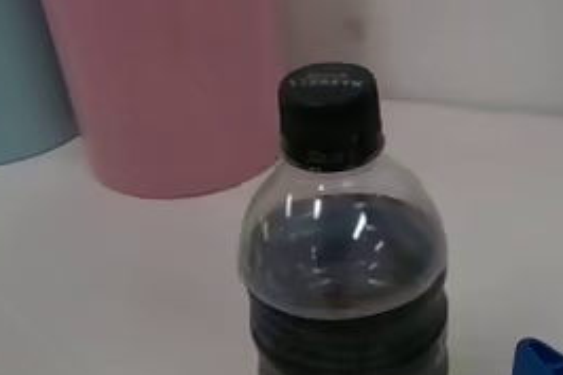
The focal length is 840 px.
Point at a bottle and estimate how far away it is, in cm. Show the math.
Position in the image: (352, 365)
Endpoints: (251, 309), (448, 306)
Size in pixels = sqrt((448 - 251)^2 + (309 - 306)^2) = 197 px
Actual size ≈ 6.5 cm
Distance = focal length * actual size / size in pixels = 840 * 6.5 / 197 = 27.7 cm
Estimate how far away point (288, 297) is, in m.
0.258
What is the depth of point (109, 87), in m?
0.512
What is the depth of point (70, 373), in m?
0.417
